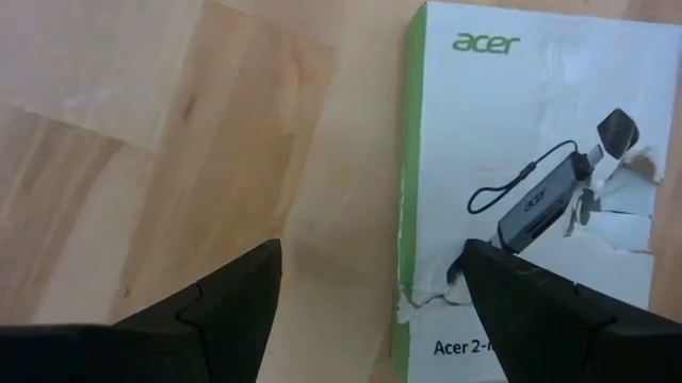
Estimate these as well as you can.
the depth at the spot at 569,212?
10.5 centimeters
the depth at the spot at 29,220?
9.5 centimeters
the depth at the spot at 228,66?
9.7 centimeters
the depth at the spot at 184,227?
10.1 centimeters
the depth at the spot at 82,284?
9.9 centimeters
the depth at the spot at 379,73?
10.3 centimeters
